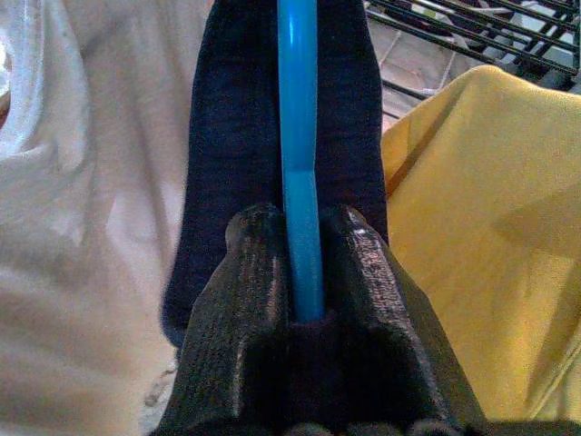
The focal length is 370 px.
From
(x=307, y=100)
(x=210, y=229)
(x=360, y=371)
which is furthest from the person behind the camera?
(x=210, y=229)

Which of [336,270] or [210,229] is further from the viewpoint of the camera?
[210,229]

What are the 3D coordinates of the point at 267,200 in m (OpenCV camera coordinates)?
(-0.007, -0.004, 0.111)

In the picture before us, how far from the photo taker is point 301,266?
76 millimetres

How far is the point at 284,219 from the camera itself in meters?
0.09

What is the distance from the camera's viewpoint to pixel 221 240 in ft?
0.36

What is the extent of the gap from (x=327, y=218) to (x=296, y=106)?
2.7 cm

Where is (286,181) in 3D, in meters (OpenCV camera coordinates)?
(-0.001, -0.008, 0.086)

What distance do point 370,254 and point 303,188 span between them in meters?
0.02

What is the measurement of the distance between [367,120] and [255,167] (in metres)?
0.04

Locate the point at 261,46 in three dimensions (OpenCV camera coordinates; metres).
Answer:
(-0.009, -0.054, 0.119)

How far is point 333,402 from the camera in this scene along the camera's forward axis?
70 millimetres

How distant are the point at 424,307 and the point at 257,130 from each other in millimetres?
77

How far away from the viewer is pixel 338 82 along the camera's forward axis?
12.0 centimetres

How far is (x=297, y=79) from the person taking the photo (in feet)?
0.27

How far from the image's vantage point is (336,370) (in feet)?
0.23

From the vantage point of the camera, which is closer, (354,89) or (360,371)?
(360,371)

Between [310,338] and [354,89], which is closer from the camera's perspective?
[310,338]

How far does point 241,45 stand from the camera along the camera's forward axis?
0.391 ft

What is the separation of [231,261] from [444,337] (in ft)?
0.13

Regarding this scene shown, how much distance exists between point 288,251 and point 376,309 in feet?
0.08

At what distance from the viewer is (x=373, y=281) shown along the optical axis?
0.219 ft

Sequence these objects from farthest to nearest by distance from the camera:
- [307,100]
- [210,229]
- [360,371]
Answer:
[210,229] → [307,100] → [360,371]
